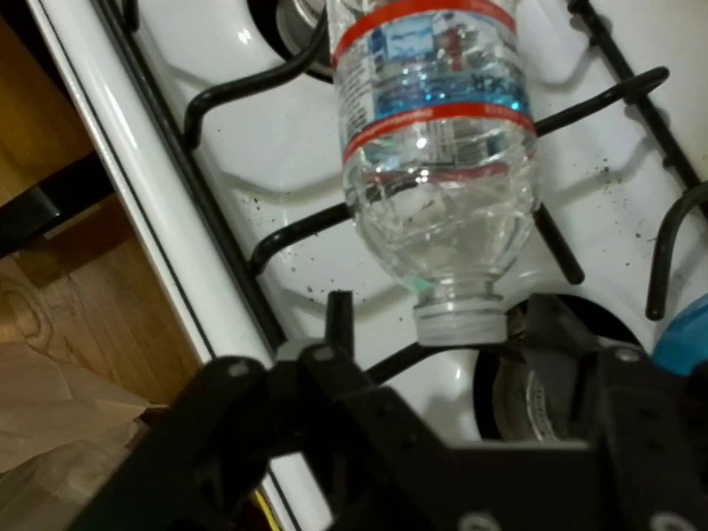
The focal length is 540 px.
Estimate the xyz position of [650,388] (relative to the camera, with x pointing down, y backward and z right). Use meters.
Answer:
(0.024, -0.106, 0.057)

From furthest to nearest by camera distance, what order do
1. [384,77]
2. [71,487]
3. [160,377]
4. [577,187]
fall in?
[160,377]
[71,487]
[577,187]
[384,77]

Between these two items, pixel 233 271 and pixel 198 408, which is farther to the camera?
pixel 233 271

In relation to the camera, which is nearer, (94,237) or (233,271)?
(233,271)

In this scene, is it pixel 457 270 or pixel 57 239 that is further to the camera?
pixel 57 239

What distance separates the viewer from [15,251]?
3.103ft

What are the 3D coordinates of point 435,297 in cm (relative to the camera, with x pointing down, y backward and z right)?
(1.0, -16.2, 2.4)

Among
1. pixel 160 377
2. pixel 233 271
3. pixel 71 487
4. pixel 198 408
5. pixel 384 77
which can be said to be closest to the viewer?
pixel 198 408

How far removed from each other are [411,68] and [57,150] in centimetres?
112.8

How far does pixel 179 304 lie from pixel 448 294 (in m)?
0.12

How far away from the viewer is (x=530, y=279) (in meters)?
0.27

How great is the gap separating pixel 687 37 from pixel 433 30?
22.7 centimetres

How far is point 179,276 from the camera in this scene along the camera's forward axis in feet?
0.69

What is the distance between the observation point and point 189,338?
0.23 metres

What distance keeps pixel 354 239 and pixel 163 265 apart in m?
0.08

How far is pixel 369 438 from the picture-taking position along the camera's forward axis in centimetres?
8.8

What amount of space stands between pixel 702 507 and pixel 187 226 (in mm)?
180

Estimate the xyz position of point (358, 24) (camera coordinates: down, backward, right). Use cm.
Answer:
(-7.4, -16.8, 0.1)

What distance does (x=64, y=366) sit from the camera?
422 millimetres

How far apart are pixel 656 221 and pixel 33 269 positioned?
1.07 m

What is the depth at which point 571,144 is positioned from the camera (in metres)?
0.29

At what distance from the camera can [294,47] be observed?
10.38 inches

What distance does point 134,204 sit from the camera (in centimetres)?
22.9
